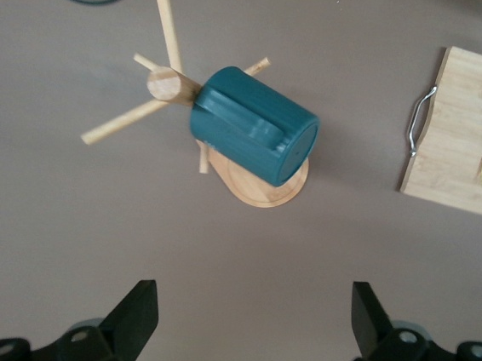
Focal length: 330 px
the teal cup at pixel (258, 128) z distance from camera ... 26 cm
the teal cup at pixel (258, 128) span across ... 7 cm
